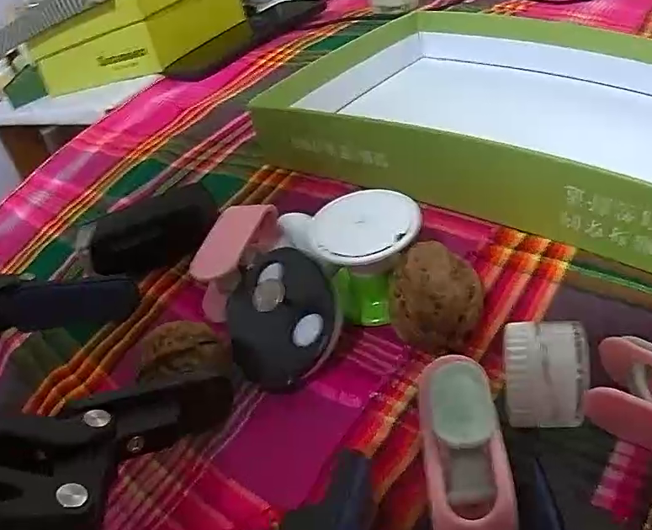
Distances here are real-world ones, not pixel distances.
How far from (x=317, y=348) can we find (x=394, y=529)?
0.06 meters

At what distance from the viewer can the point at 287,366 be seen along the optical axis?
0.15 meters

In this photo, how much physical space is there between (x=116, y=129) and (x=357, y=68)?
21.8cm

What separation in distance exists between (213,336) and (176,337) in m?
0.01

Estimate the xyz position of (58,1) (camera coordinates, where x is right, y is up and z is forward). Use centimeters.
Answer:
(-30.8, 29.2, 46.1)

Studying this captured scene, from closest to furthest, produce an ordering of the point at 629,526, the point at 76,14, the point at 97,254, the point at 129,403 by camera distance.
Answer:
the point at 629,526, the point at 129,403, the point at 97,254, the point at 76,14

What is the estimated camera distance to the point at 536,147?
21.9 cm

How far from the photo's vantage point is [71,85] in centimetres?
59.1

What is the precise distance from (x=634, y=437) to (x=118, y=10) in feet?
1.82

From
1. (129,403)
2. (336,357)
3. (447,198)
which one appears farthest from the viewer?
(447,198)

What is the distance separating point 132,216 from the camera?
21.6cm

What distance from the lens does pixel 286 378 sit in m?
0.15

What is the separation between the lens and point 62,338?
0.21 m

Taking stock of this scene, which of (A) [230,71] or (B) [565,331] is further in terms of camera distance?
(A) [230,71]

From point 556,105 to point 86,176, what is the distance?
30.8cm

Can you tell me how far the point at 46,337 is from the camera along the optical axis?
217mm

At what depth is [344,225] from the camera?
157 mm

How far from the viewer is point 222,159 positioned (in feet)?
0.94

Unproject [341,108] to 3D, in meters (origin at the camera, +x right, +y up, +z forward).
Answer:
(0.006, 0.089, 0.287)

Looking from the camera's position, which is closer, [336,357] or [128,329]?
[336,357]

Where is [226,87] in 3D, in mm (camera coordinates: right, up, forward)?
(-82, 139, 387)

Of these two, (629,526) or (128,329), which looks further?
(128,329)

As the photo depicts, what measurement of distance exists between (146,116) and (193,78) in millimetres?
59
